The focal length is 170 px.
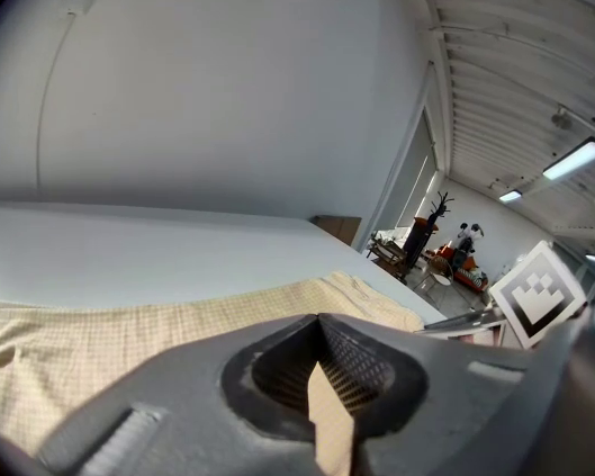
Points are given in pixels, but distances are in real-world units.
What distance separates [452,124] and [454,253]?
3.621m

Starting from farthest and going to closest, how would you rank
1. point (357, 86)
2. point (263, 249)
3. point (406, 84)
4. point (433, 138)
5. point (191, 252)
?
point (433, 138), point (406, 84), point (357, 86), point (263, 249), point (191, 252)

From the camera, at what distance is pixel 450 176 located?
3565 mm

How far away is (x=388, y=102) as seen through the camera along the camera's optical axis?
2.722 ft

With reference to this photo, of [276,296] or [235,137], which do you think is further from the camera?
[235,137]

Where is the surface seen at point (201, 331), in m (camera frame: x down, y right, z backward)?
(0.101, -0.106, -0.164)

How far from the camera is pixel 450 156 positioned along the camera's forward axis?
106.04 inches

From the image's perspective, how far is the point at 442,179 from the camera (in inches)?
144.79

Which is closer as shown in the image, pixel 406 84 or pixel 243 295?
pixel 243 295

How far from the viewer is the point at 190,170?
1.466 feet

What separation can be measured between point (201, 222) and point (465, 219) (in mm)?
5880

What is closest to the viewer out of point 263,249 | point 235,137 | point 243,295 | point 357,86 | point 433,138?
point 243,295

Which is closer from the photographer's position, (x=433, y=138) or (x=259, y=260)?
(x=259, y=260)

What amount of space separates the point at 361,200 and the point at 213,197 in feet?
3.379

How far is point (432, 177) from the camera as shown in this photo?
137.22 inches

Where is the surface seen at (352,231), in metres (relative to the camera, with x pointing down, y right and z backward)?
(-0.053, 0.435, -1.293)

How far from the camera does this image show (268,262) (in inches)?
12.77

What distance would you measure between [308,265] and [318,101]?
654 millimetres

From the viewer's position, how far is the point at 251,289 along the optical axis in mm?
248

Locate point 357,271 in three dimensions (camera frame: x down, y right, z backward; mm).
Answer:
(82, 141, -386)

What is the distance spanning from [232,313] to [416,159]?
10.021 feet

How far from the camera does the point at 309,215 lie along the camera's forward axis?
898 millimetres

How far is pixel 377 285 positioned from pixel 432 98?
2493 millimetres
